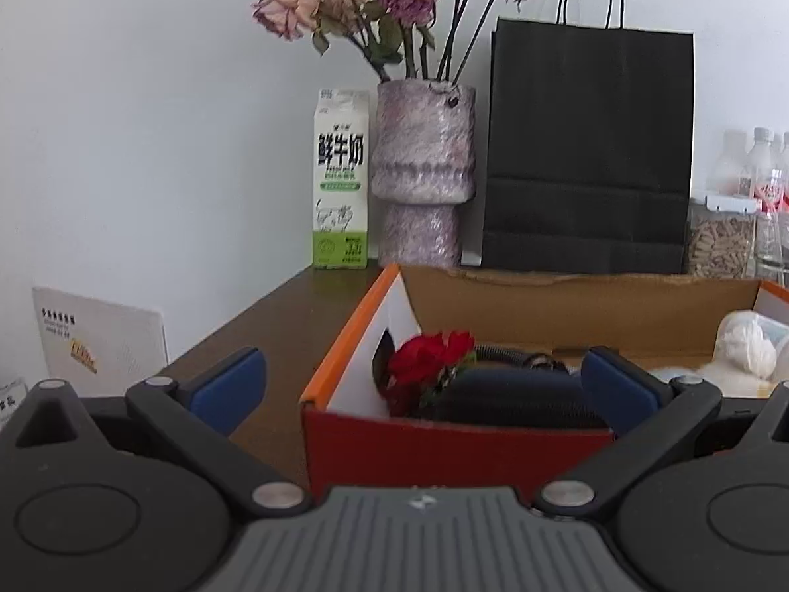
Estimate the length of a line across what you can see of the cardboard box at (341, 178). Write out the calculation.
Actual span ≈ 6.8 cm
Edge pixels: (314, 178), (367, 178)
Span in pixels = 367 − 314 = 53 px
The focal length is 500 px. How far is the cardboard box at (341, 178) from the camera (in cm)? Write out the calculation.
Depth = focal length × actual span / span in pixels = 500 × 6.8 / 53 = 64.2 cm
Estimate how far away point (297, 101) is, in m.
0.712
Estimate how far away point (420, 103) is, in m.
0.567
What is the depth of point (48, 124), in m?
0.796
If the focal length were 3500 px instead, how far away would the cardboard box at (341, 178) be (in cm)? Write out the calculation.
Depth = focal length × actual span / span in pixels = 3500 × 6.8 / 53 = 449.1 cm
